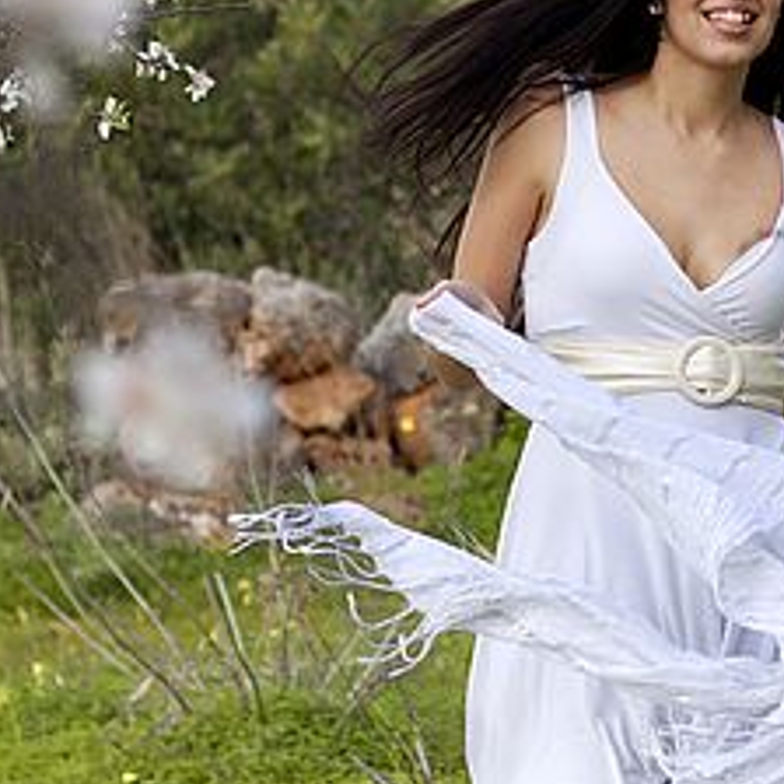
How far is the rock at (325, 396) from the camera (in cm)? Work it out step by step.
Opposite edges: (281, 418), (376, 387)
Actual size ≈ 34.7 cm
Size in pixels = √((376 - 281)² + (418 - 387)²) = 100 px
Focal length ≈ 3050 px
Depth = focal length · actual size / size in pixels = 3050 · 34.7 / 100 = 1058.4 cm
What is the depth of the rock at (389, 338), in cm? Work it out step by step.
Opposite edges: (392, 298), (413, 393)
Actual size ≈ 34.1 cm
Size in pixels = √((413 - 392)² + (393 - 298)²) = 97 px
Depth = focal length · actual size / size in pixels = 3050 · 34.1 / 97 = 1072.2 cm
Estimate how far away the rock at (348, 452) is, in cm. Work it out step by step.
Opposite edges: (303, 454), (392, 454)
Actual size ≈ 30.5 cm
Size in pixels = 392 - 303 = 89 px
Depth = focal length · actual size / size in pixels = 3050 · 30.5 / 89 = 1045.2 cm
